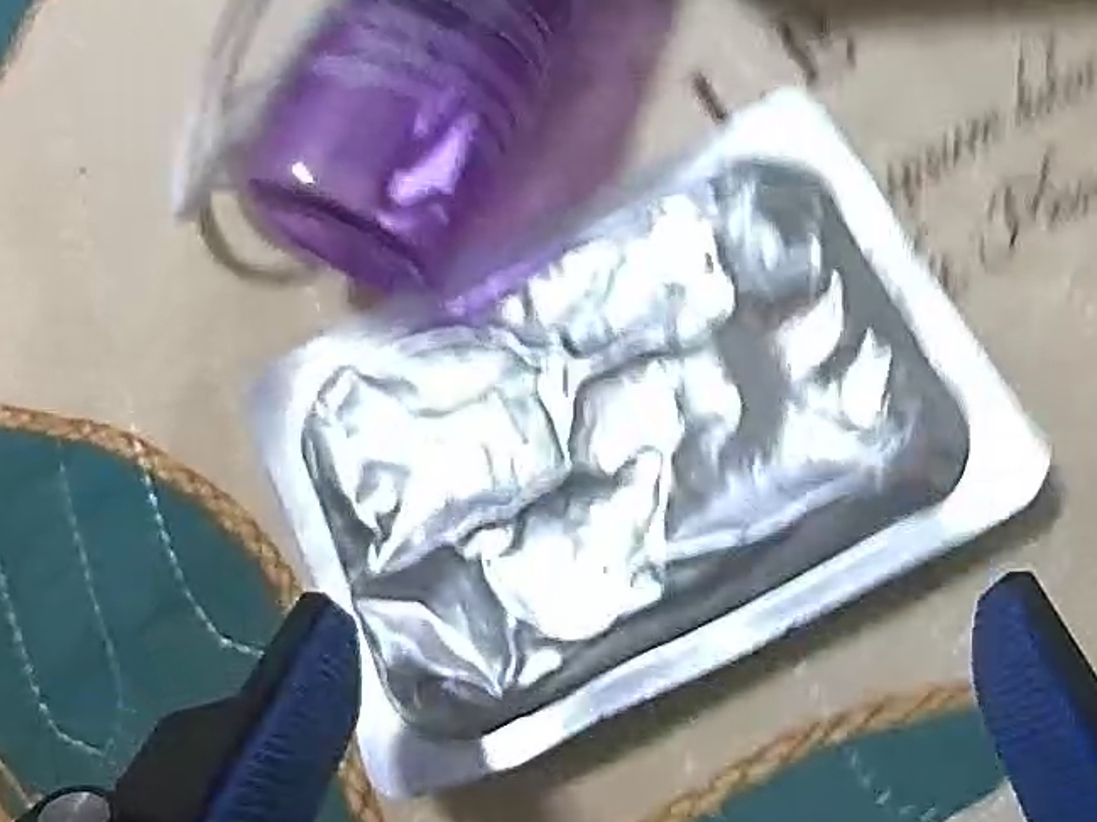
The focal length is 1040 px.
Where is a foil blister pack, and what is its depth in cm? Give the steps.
Pixel: (653, 421)
Opposite edges: (535, 271), (736, 662)
Size in the image = sqrt((736 - 535)^2 + (662 - 271)^2) = 440 px
Physical size ≈ 6.2 cm
Distance from the camera = focal length * physical size / size in the image = 1040 * 6.2 / 440 = 14.7 cm
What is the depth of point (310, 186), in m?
0.132
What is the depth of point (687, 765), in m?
0.130
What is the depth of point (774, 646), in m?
0.133
